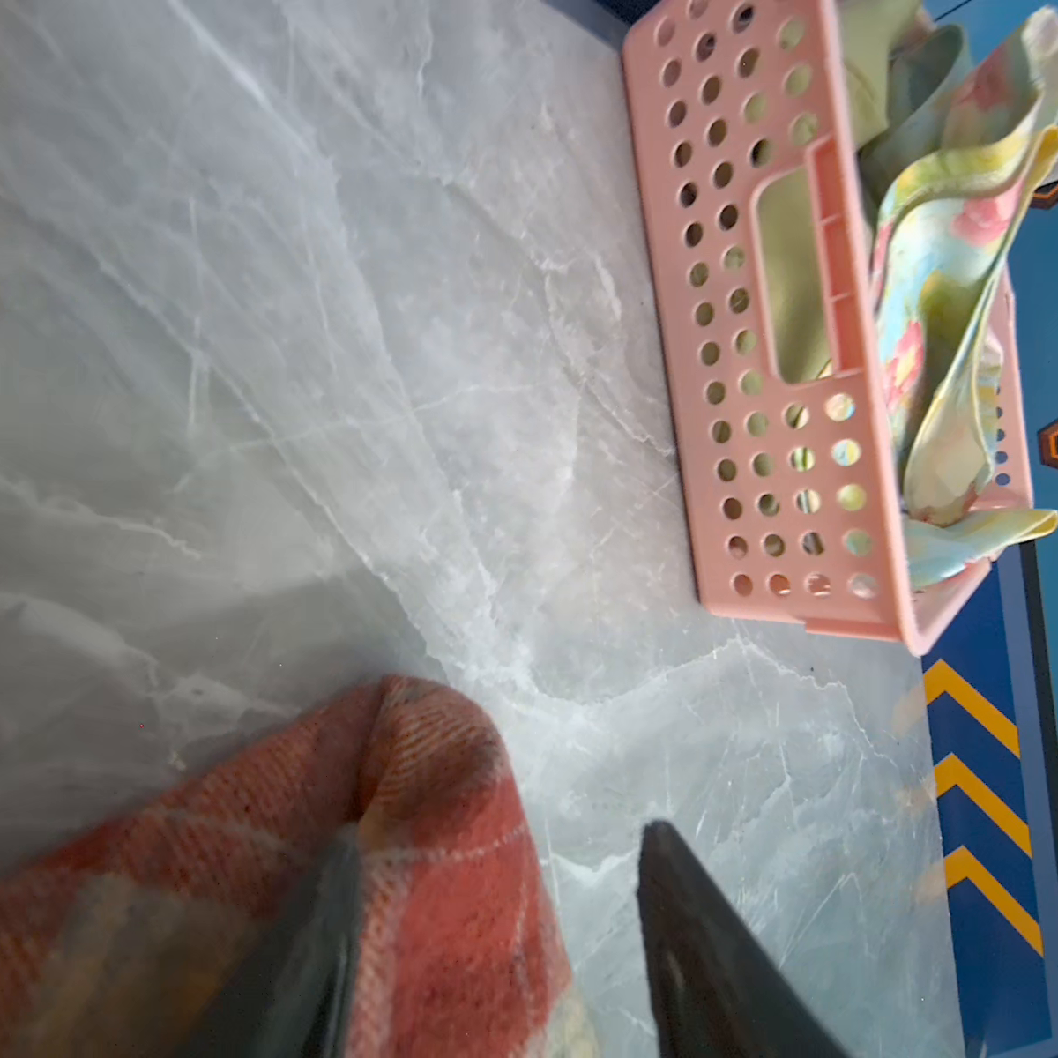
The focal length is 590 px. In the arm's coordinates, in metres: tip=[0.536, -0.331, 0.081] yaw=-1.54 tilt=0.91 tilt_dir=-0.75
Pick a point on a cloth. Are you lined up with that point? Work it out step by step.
Cloth: at (82, 960)
Going straight down, the gripper lands at: (422, 826)
Gap right in the picture: about -0.047 m
Gap up in the picture: about -0.014 m
Picture right, in the arm's axes = (cos(yaw), sin(yaw)) = (cos(-1.54), sin(-1.54)) = (0.031, -1.000)
Picture up, in the arm's axes = (-sin(yaw), cos(yaw)) = (1.000, 0.031)
Move = gap right * picture right + gap up * picture up = -0.047 * (0.031, -1.000) + (-0.014) * (1.000, 0.031) = (-0.015, 0.047) m
Target = tip + move = (0.536, -0.331) + (-0.015, 0.047) = (0.521, -0.284) m
Distance to move = sqrt((-0.015)^2 + 0.047^2) = 0.049 m
Lined up (within 0.02 m)? 0.049 >= 0.02, so no
